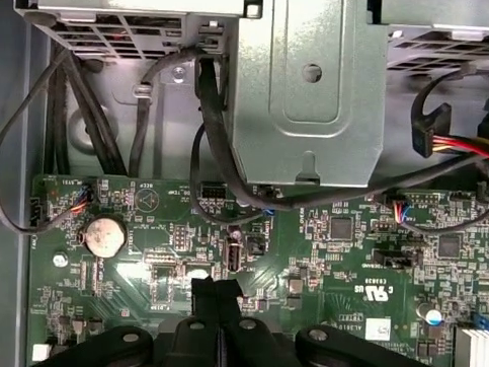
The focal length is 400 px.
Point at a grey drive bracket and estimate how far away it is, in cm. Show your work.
Pixel: (306, 119)
Opposite edges: (238, 44), (385, 51)
Span in the image = √((385 − 238)² + (51 − 44)²) = 147 px
Real span ≈ 4.7 cm
Distance = focal length × real span / span in the image = 400 × 4.7 / 147 = 12.8 cm
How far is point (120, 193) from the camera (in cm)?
20.9
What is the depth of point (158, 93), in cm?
22.3
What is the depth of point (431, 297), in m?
0.210
